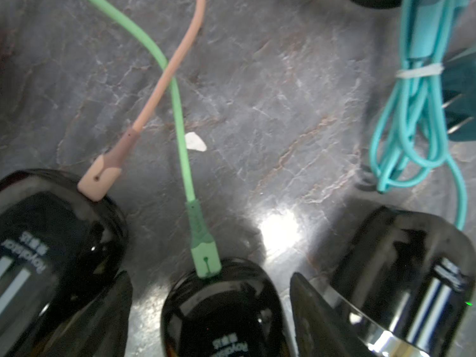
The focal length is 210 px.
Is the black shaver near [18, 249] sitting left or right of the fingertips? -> left
